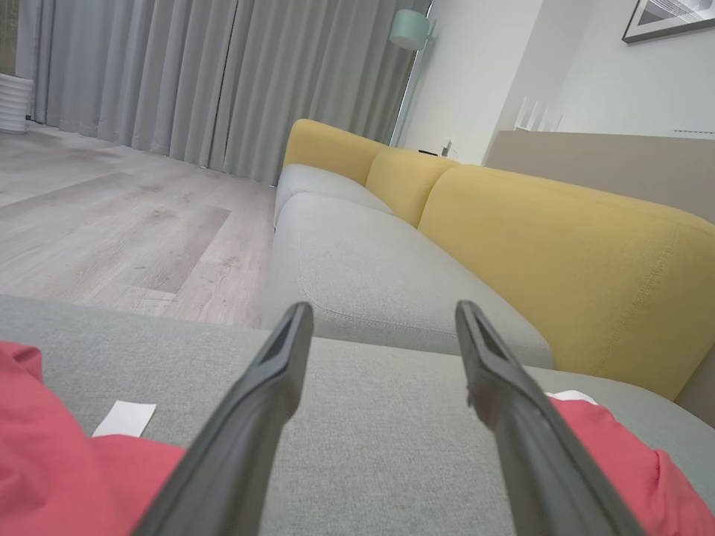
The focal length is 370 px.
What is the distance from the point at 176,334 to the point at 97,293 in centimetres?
87.8

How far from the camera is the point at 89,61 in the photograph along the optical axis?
9.685 feet

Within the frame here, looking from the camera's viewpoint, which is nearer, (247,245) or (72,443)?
(72,443)

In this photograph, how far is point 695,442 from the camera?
440 mm

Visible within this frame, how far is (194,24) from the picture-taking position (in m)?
3.013

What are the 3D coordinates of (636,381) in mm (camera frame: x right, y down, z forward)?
(580, 236, 698)

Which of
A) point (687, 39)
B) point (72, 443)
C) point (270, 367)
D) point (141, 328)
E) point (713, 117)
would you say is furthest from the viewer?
point (687, 39)

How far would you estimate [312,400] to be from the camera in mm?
300

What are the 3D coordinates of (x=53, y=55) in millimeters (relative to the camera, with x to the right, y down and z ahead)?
(-2343, -1642, 2889)

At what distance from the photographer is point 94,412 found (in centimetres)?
23.3

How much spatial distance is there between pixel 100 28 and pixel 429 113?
262.6cm

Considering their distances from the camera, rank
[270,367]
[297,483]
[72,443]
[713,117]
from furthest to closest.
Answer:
1. [713,117]
2. [297,483]
3. [72,443]
4. [270,367]

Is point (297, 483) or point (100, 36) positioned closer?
point (297, 483)

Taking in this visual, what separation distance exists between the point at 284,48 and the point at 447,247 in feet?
8.949

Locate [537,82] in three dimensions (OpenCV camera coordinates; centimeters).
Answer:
(88.8, -92.0, 175.8)

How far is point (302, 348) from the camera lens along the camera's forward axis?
8.9cm

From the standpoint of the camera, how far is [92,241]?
1317 mm

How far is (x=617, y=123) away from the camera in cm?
142.8

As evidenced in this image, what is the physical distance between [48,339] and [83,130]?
364.5 cm

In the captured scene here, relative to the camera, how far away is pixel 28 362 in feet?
0.709

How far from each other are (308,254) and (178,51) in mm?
3149

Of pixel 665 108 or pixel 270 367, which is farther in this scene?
pixel 665 108
